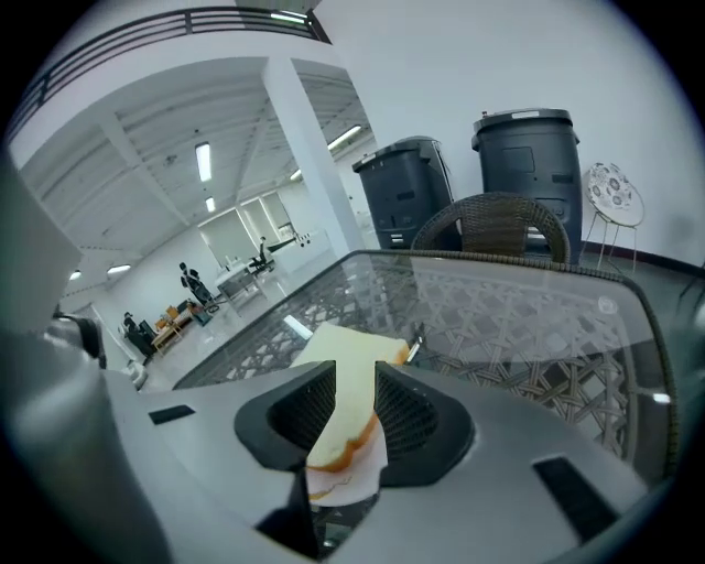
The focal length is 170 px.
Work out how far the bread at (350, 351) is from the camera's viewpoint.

0.15m

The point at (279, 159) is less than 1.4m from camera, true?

No

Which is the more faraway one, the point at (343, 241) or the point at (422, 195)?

The point at (343, 241)

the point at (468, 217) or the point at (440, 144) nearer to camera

The point at (468, 217)

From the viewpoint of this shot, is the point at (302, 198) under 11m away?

Yes

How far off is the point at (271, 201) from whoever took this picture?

4.79m

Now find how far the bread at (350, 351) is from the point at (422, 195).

1.08m

